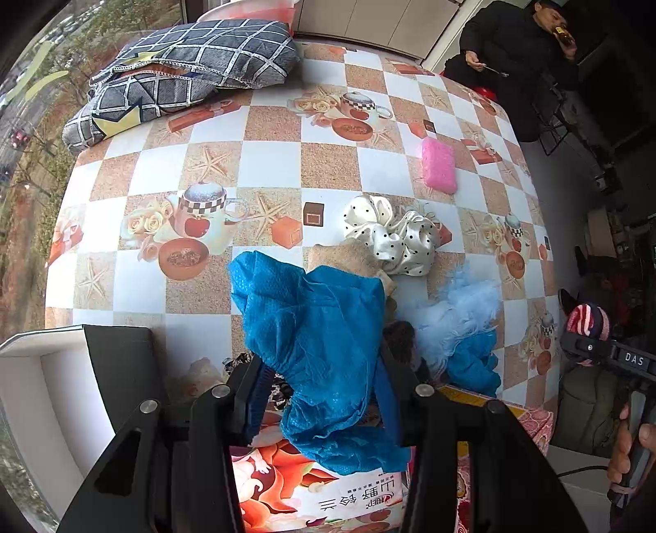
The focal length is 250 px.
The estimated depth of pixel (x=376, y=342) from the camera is 10.5cm.
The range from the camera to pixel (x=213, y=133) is 23.6cm.
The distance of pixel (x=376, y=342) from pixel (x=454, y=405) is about 4.4cm.
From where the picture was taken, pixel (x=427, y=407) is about 6.7cm away.
